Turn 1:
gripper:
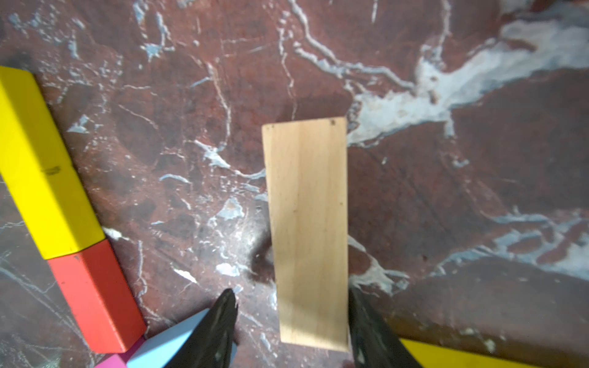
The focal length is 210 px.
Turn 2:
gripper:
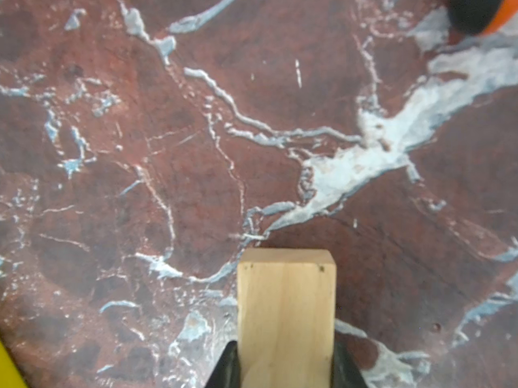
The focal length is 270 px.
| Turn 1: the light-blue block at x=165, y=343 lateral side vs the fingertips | left |
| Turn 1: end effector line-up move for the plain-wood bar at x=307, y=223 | right: 0.6 centimeters, then up: 4.0 centimeters |
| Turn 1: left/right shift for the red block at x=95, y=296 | left: 10.8 centimeters |
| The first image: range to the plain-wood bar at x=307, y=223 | 7.7 centimeters |
